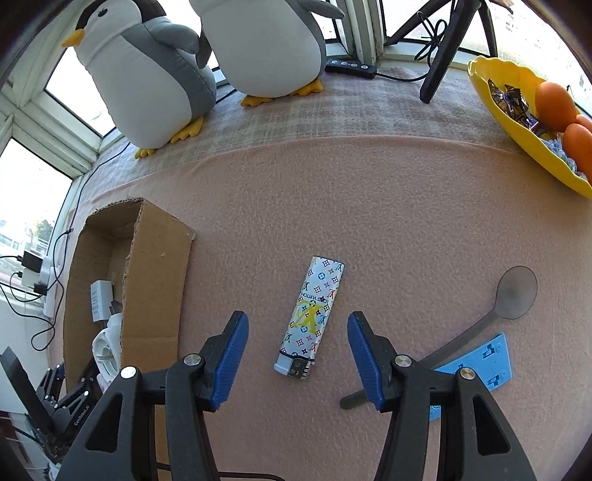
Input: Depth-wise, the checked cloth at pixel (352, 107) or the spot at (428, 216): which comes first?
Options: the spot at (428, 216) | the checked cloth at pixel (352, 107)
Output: the spot at (428, 216)
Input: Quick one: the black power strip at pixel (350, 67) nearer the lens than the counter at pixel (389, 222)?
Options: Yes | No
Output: No
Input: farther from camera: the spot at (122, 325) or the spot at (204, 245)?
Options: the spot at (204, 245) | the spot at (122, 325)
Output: the spot at (204, 245)
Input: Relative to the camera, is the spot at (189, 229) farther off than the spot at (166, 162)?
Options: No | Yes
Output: No
